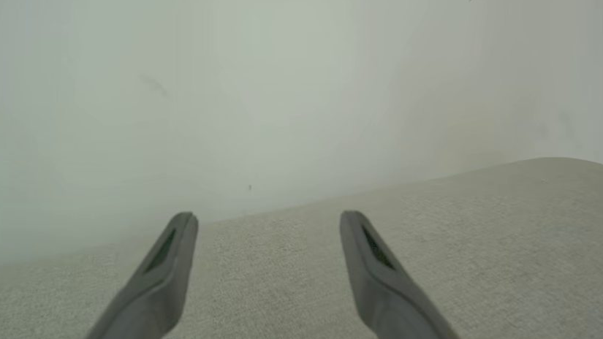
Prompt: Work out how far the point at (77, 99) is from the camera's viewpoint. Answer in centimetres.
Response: about 44.0 cm

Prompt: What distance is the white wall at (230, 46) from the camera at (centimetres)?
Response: about 50.9 cm

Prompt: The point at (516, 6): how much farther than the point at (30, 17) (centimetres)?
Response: about 34.0 cm

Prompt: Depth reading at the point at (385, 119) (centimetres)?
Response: about 68.4 cm

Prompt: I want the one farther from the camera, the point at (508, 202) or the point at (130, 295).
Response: the point at (508, 202)

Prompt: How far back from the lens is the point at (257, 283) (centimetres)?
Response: about 23.2 cm

